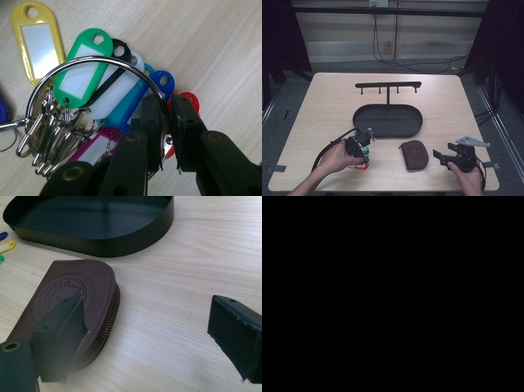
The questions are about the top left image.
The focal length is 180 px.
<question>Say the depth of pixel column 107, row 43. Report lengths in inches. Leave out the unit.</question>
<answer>4.0</answer>
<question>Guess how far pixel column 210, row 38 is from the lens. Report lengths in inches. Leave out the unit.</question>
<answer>4.4</answer>
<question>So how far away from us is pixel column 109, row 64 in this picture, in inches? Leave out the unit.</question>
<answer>4.0</answer>
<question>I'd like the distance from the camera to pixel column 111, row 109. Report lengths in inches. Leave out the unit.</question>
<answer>4.2</answer>
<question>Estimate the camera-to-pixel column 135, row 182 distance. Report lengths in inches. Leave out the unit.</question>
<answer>1.9</answer>
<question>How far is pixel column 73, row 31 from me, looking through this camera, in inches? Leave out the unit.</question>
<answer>4.1</answer>
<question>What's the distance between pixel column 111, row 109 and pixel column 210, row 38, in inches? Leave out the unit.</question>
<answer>3.1</answer>
